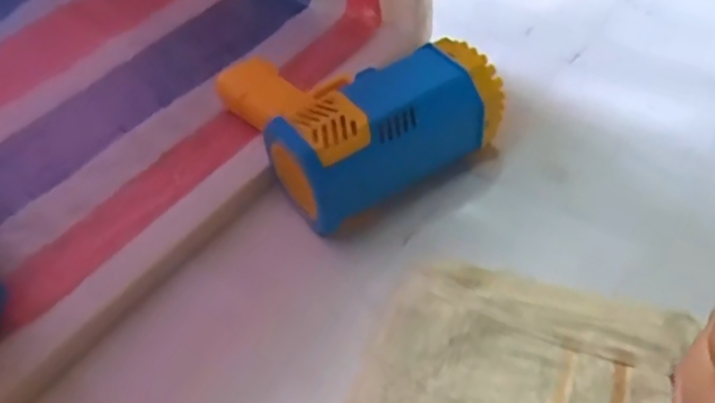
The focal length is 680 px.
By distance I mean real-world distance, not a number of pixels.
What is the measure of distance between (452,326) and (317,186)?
0.378ft

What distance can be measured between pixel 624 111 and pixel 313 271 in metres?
0.27

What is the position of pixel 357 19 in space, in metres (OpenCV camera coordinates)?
(0.000, -0.152, 0.565)

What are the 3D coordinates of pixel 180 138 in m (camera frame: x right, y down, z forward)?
(-0.128, -0.045, 0.490)

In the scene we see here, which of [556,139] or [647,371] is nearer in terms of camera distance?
[647,371]

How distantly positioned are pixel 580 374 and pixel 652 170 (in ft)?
0.59

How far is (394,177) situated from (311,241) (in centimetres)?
7.0

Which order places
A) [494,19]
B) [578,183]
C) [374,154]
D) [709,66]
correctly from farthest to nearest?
[494,19] > [709,66] > [578,183] > [374,154]

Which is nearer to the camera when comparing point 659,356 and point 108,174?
point 659,356

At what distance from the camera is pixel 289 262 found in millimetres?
433

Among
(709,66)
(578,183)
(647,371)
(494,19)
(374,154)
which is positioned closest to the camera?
(647,371)

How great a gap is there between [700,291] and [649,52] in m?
0.24

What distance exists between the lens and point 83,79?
586 mm

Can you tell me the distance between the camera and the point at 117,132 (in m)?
0.50

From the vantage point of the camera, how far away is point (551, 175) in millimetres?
471

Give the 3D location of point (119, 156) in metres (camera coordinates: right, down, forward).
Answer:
(-0.167, -0.031, 0.474)

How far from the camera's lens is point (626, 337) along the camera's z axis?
0.36 m

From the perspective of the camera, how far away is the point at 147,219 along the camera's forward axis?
1.462 ft

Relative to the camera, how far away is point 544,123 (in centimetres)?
50.7

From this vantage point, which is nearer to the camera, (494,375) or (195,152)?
(494,375)

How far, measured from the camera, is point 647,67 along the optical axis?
21.92 inches

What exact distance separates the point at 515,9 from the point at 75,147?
0.40 m

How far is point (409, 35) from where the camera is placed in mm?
575
